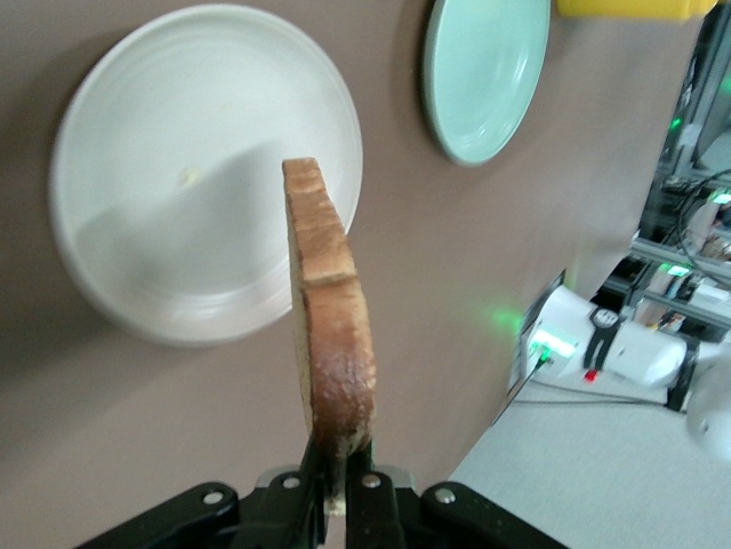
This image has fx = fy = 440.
Q1. Distance from camera to the slice located at (x=331, y=343): does it exceed 20 cm? Yes or no?
A1. No

Q2. Q: distance between the spot at pixel (x=466, y=515) and the plate located at (x=171, y=206)? No need to be exact.
A2. About 23 cm

Q3. Camera distance of the plate located at (x=171, y=206)? No need to be exact.
A3. About 26 cm

